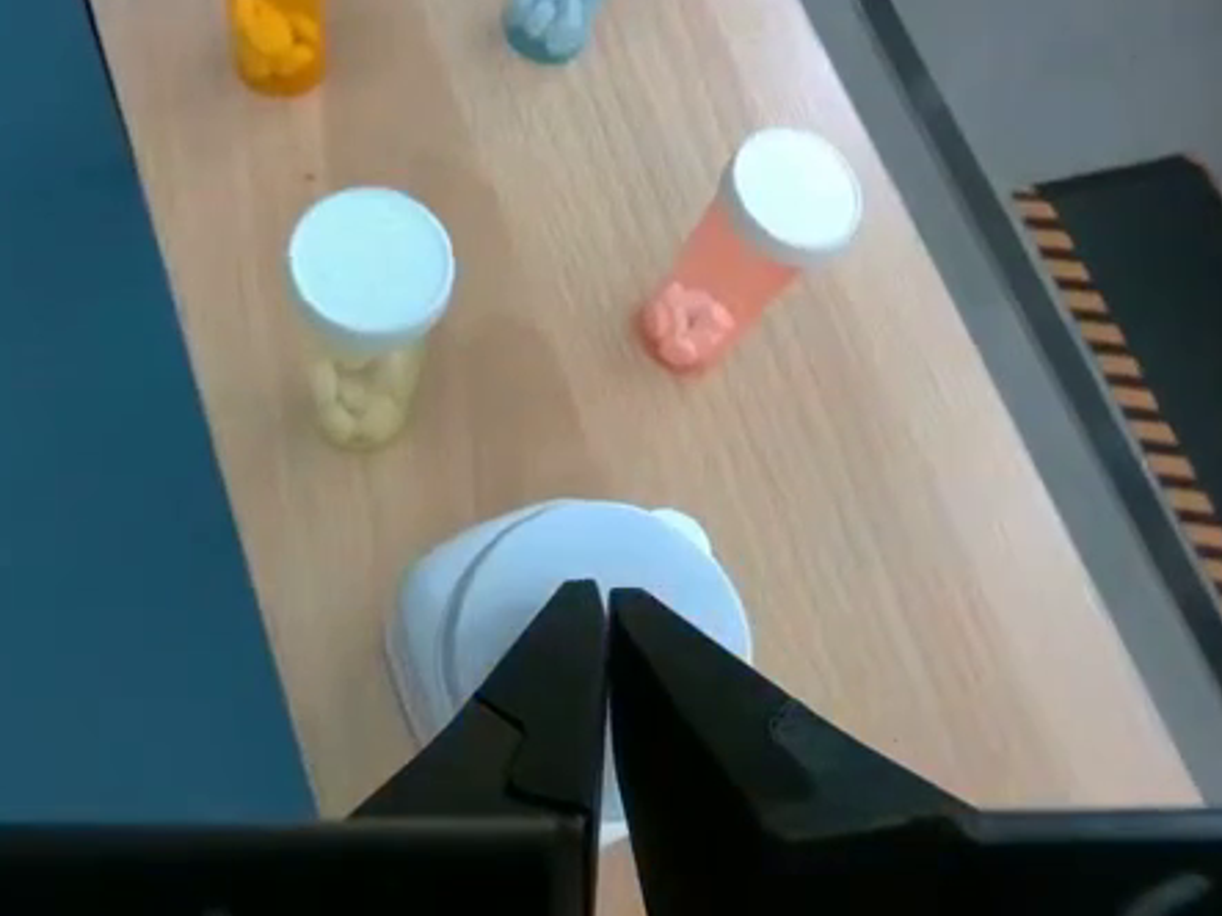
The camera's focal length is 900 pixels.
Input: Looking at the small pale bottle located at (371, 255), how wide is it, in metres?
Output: I'd say 0.021 m.
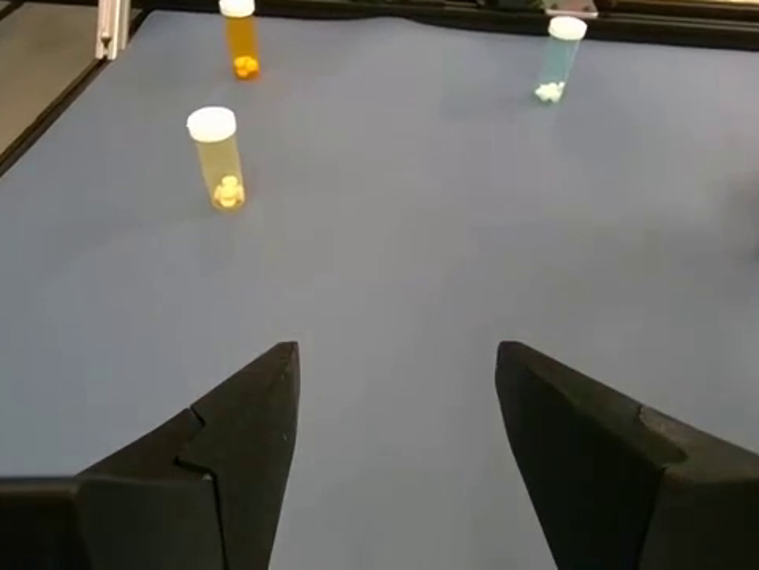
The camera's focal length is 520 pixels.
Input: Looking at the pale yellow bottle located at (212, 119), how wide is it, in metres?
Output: I'd say 0.023 m.
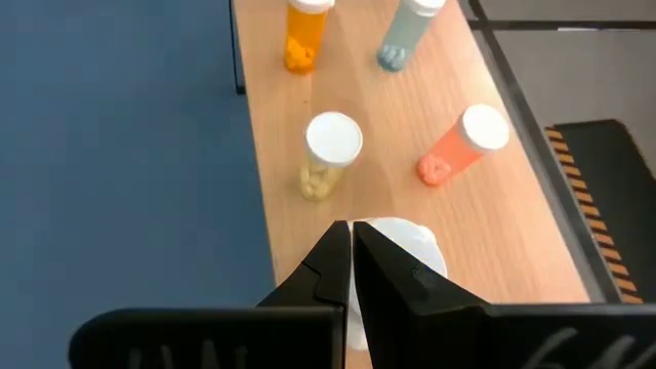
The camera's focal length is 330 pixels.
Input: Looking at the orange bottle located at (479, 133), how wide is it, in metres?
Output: I'd say 0.022 m.
